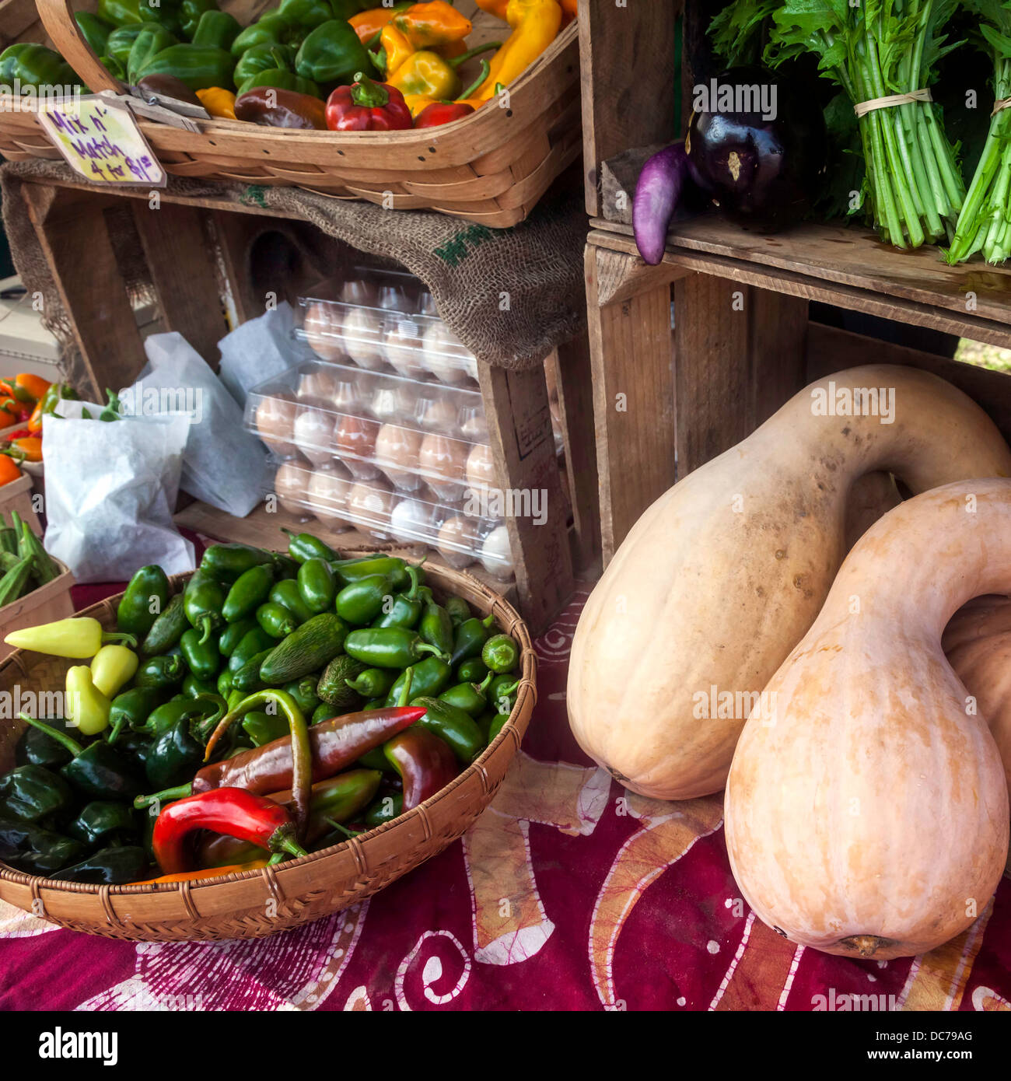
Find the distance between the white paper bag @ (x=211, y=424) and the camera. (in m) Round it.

about 1.3 m

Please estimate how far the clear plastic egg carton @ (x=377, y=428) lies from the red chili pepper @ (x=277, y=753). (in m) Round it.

about 0.4 m

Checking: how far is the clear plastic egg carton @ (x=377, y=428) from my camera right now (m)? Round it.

about 1.2 m

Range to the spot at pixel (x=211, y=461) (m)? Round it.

about 1.3 m

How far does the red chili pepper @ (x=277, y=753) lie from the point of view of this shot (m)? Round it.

about 0.9 m

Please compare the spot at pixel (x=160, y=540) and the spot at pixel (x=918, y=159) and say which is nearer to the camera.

the spot at pixel (x=918, y=159)

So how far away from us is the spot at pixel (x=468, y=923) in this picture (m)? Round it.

about 0.9 m

